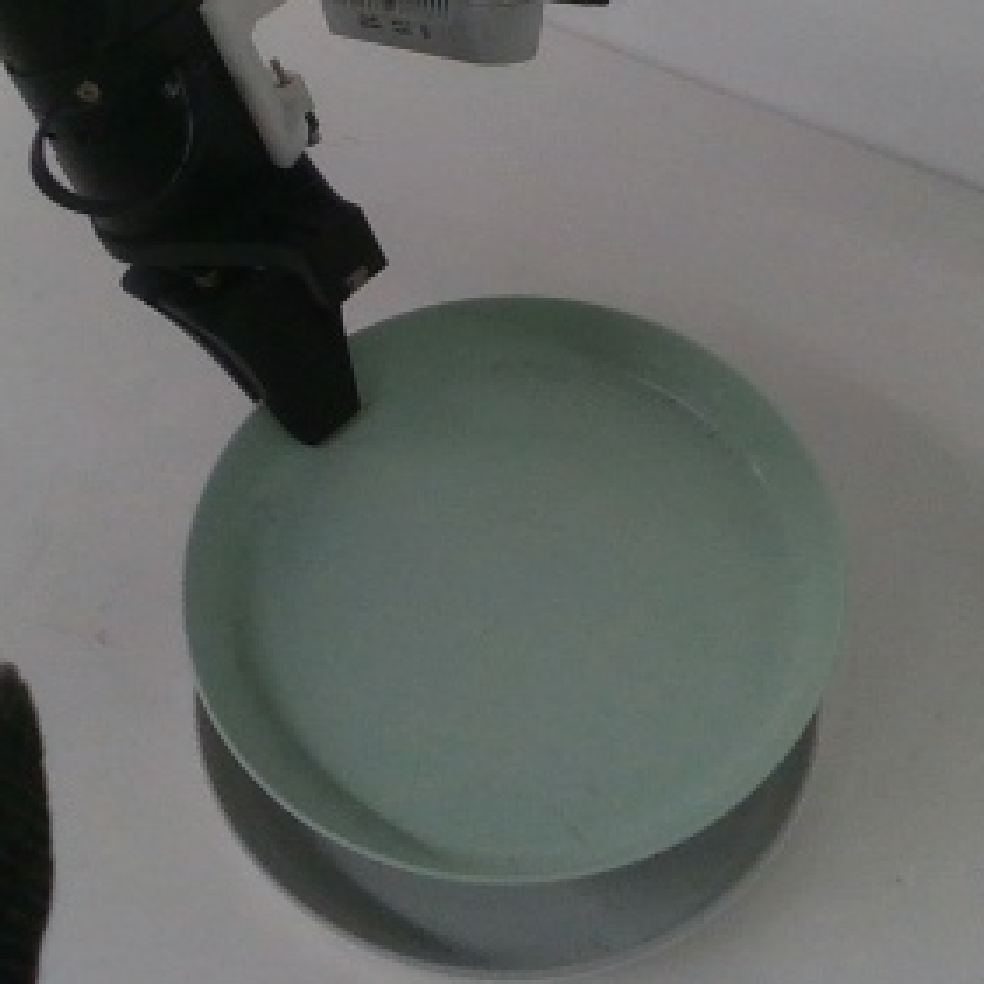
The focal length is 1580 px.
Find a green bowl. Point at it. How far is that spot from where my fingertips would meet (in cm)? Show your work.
Where the fingertips would meet: at (530, 782), depth ≈ 11.9 cm
Green bowl: at (527, 593), depth ≈ 46.6 cm
Forward = object depth − fingertip depth = 46.6 − 11.9 = 34.7 cm
Right of the fingertips ≈ 1.8 cm
Down from the fingertips ≈ 3.7 cm
Distance = √(forward² + right² + down²) = √(34.7² + 1.8² + 3.7²) = 34.9 cm
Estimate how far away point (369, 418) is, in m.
0.502
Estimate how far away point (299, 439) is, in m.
0.484
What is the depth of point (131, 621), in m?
0.515
